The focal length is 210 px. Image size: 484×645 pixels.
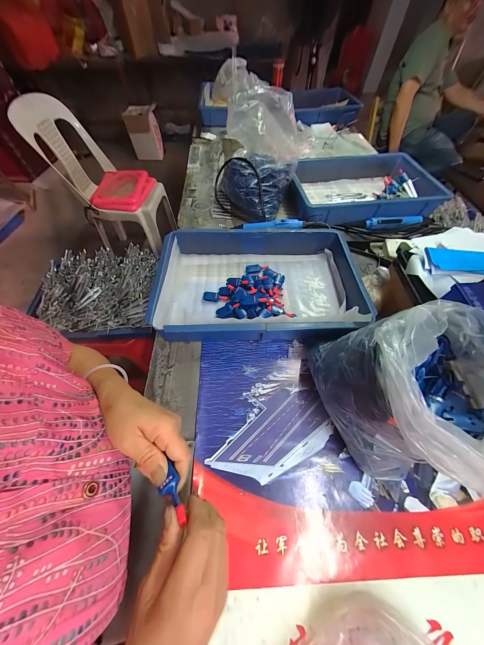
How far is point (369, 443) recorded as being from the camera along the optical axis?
280 mm

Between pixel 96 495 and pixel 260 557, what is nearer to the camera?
pixel 96 495

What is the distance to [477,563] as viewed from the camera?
281 millimetres

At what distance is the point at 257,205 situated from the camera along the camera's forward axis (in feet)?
2.041

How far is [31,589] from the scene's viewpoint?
152mm

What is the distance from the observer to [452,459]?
189mm

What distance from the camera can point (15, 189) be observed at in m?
1.651

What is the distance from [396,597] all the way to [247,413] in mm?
283

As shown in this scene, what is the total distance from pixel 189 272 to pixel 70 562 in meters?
0.484

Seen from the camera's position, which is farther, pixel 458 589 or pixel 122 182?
pixel 122 182

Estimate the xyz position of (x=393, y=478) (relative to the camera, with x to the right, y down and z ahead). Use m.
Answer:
(0.219, 0.224, 0.304)

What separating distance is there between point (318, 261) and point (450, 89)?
70.96 inches

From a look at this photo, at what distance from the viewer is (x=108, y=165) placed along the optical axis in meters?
1.284

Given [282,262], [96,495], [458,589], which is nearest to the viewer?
[96,495]

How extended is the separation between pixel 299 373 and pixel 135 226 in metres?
1.532

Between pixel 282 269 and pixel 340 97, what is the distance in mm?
1210

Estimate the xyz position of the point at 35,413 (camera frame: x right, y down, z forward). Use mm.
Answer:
(-189, 83, 193)

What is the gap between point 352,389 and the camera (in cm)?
28.0

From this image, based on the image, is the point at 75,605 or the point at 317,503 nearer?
the point at 75,605

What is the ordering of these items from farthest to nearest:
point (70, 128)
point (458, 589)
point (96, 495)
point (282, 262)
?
point (70, 128), point (282, 262), point (458, 589), point (96, 495)

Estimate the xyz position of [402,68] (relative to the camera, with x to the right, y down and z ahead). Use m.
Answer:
(0.863, -1.371, 1.136)

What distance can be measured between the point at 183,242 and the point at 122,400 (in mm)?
418

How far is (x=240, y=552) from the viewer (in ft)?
0.935
